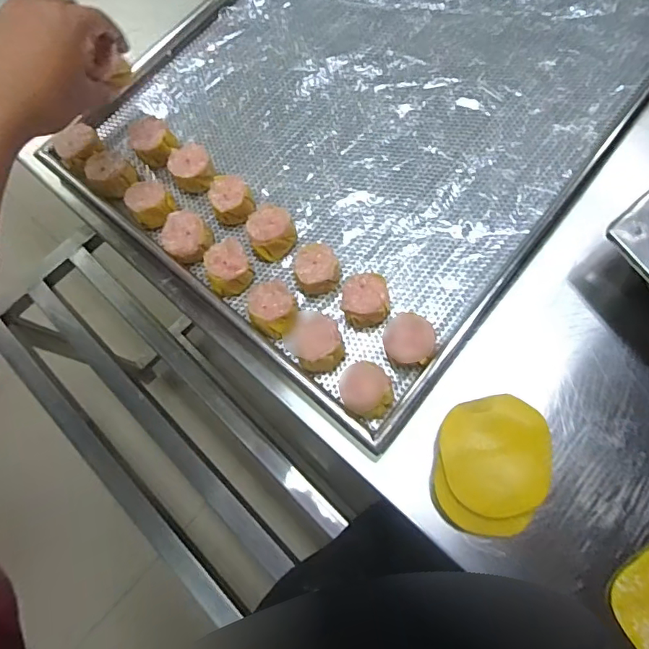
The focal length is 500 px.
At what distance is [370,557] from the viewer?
57.1cm

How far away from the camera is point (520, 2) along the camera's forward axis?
1.521ft

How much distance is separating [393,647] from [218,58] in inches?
24.24

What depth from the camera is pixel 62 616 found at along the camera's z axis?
1.15 metres

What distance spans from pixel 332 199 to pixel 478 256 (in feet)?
0.46

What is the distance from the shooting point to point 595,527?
34.5 centimetres

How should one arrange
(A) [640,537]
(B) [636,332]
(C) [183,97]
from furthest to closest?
(C) [183,97], (B) [636,332], (A) [640,537]

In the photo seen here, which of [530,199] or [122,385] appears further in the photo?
[122,385]

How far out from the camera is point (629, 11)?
439 millimetres

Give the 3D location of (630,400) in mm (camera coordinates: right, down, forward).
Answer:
(231, 56, 363)

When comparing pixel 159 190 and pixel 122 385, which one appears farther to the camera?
pixel 122 385

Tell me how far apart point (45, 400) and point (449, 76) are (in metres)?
0.70

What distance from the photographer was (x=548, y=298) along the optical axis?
426 mm

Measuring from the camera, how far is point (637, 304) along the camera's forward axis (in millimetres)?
384

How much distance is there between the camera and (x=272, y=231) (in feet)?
1.36

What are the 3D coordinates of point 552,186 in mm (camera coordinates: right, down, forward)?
(195, -119, 400)

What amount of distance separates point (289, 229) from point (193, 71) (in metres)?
0.22

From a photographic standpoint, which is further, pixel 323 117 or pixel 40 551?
pixel 40 551

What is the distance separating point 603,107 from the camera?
1.354 ft

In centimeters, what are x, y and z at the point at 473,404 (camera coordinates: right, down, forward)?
(10.7, 5.5, 35.2)

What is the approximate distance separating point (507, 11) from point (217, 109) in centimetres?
31.1

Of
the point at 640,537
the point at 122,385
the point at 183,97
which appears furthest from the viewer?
the point at 122,385

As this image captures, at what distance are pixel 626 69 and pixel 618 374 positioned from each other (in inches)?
11.16
